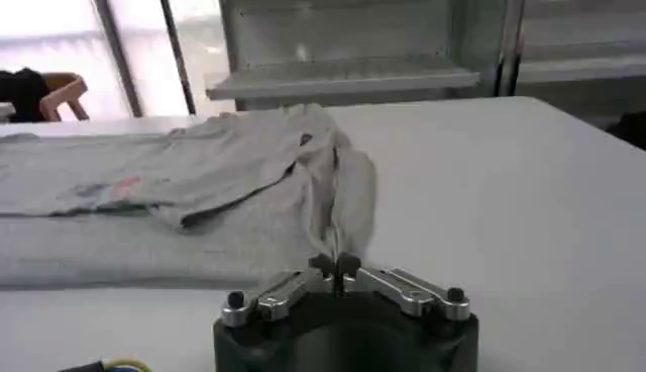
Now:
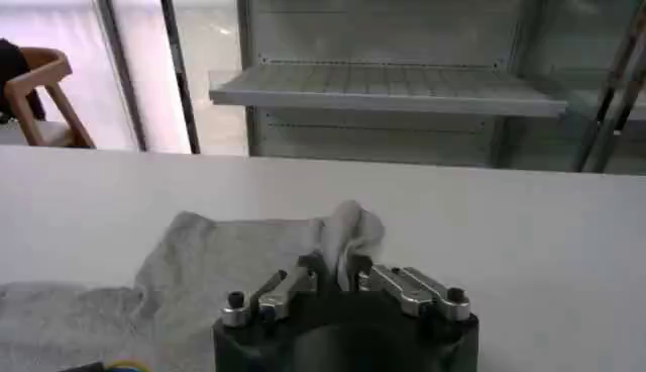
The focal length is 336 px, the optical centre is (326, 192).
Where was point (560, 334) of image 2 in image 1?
[377, 147]
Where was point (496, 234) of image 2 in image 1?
[368, 125]
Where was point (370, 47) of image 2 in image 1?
[334, 46]
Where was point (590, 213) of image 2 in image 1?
[425, 115]
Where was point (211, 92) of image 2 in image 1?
[207, 90]
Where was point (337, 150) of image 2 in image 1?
hidden
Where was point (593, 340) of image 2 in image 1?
[389, 148]
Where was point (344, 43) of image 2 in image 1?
[313, 45]
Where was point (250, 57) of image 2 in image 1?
[237, 62]
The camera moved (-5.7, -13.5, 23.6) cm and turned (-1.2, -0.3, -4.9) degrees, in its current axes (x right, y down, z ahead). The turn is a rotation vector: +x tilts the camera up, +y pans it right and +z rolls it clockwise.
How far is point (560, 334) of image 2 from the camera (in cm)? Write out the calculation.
In image 1: (377, 147)
Lens distortion: small
Corrected for the turn = (377, 147) rotated by (1.2, 0.3, 4.9) degrees = (383, 144)
Parallax in y = 144 − 334 = -190 px
Pixels from centre = 144 − 192 = -48 px
Depth = (focal length × move down − pixels from centre × move ahead) ÷ parallax = (336 × (-13.5) − (-48) × 23.6) ÷ (-190) = (-4536 − (-1132.8)) ÷ (-190) = -3403.2 ÷ (-190) = 17.9 cm
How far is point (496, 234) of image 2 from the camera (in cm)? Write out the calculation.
In image 1: (368, 125)
Lens distortion: small
Corrected for the turn = (368, 125) rotated by (1.2, 0.3, 4.9) degrees = (376, 122)
Parallax in x = 376 − 496 = -120 px
Pixels from centre = 376 − 326 = 50 px
Depth = (focal length × move right − pixels from centre × move ahead) ÷ parallax = (336 × (-5.7) − 50 × 23.6) ÷ (-120) = (-1915.2 − 1180) ÷ (-120) = -3095.2 ÷ (-120) = 25.8 cm
